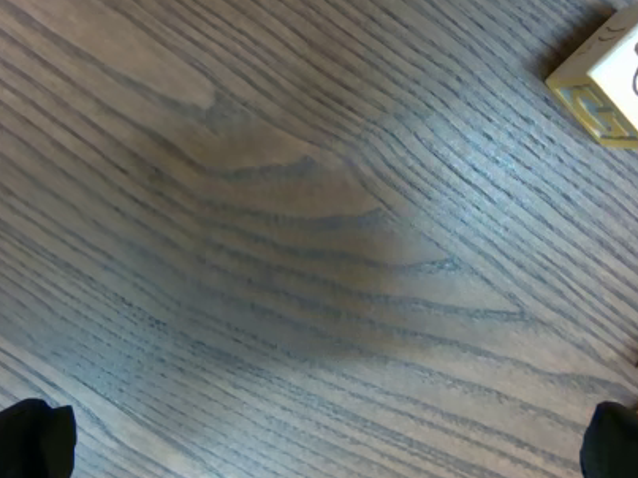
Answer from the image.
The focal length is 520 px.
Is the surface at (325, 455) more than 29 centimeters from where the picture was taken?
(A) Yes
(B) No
(B)
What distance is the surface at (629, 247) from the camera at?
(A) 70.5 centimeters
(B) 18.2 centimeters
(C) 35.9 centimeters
(B)
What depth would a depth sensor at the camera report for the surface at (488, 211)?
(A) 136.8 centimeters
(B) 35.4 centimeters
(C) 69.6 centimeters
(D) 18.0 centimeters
(D)
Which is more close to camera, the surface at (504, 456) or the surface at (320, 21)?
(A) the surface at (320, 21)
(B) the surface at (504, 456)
(A)
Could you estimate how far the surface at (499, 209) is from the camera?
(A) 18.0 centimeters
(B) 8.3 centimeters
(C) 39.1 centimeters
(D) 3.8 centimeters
(A)
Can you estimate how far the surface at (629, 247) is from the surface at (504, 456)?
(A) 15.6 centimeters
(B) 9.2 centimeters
(B)
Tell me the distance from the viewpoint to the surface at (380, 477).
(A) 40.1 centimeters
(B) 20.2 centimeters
(B)
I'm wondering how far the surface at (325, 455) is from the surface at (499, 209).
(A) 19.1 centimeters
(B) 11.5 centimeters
(B)
